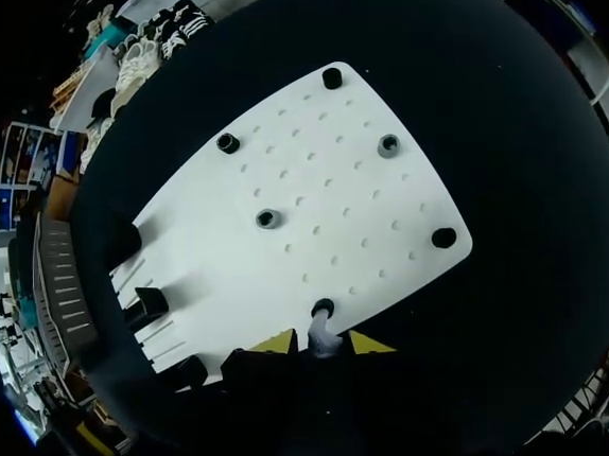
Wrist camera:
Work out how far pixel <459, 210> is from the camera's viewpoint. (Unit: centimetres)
11.6 cm
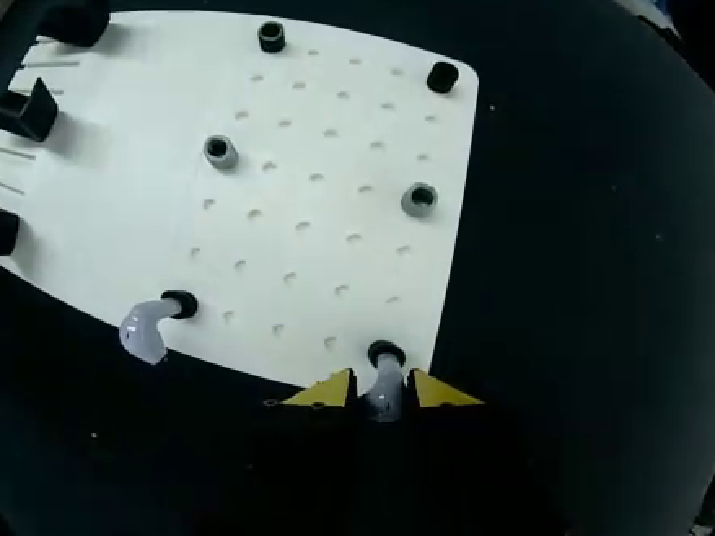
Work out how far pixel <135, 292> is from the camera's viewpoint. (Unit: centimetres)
12.2 cm
